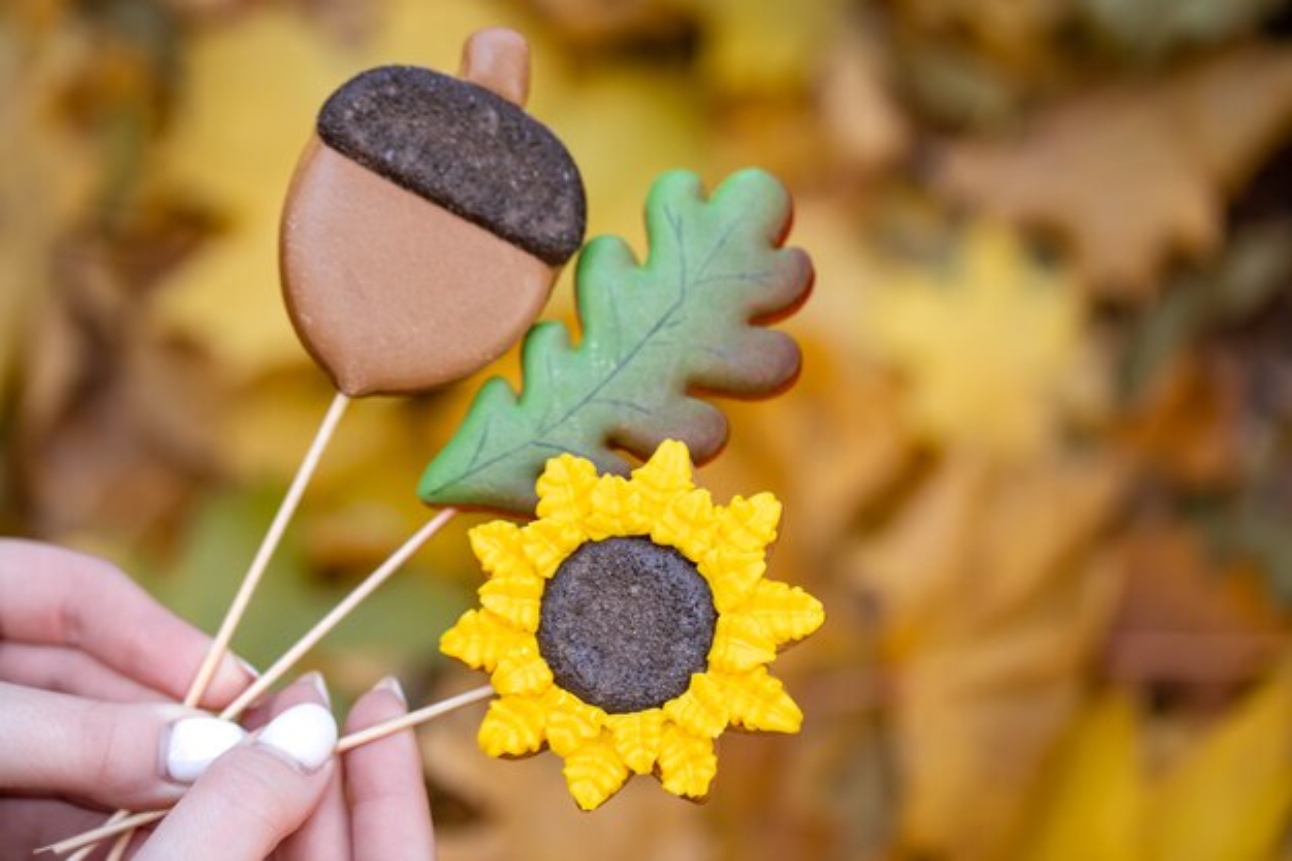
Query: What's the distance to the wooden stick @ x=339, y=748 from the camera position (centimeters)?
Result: approx. 35.4 cm
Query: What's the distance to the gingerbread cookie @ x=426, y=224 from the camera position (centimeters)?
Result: approx. 36.4 cm
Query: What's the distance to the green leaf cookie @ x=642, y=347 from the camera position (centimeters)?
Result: approx. 36.2 cm
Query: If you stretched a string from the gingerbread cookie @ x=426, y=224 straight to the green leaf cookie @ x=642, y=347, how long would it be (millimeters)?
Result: approx. 39 mm
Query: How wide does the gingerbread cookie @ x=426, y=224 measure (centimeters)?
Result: approx. 4.4 cm
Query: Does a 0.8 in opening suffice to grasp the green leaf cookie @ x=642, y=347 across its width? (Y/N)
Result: N
